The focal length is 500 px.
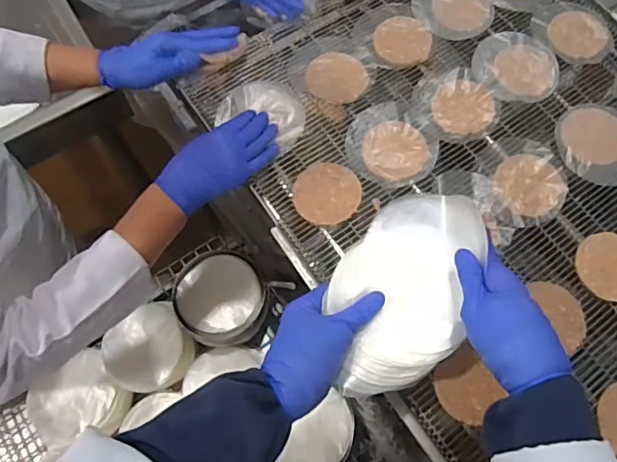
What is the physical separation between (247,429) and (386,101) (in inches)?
18.24

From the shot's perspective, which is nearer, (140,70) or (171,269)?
(140,70)

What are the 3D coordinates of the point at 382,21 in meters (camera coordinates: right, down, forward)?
(0.111, -0.315, 0.731)

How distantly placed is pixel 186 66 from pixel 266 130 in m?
0.156

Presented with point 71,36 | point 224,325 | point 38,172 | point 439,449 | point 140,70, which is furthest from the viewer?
point 38,172

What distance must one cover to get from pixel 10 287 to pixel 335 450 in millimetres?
496

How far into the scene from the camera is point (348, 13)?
2.458 feet

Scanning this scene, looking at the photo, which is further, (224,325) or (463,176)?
(224,325)

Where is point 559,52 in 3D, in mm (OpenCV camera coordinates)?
(370, -263, 701)

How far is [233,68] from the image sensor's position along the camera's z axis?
71.2cm

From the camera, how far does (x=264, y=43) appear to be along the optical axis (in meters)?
0.727

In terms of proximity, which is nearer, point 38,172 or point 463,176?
point 463,176

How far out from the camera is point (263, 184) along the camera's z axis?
665mm

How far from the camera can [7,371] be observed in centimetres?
52.5

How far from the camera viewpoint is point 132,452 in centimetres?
37.1

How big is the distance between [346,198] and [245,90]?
0.690 feet

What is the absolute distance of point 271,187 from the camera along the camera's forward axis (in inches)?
26.38

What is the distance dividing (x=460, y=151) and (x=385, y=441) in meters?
0.429

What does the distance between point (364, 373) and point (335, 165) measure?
0.917 ft

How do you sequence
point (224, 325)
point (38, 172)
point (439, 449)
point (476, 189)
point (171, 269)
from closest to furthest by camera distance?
point (439, 449), point (476, 189), point (224, 325), point (171, 269), point (38, 172)

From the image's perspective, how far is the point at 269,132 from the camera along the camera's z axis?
659 millimetres

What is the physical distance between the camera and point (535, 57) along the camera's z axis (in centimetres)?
70.0

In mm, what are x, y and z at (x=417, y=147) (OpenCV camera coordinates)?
(146, -112, 657)
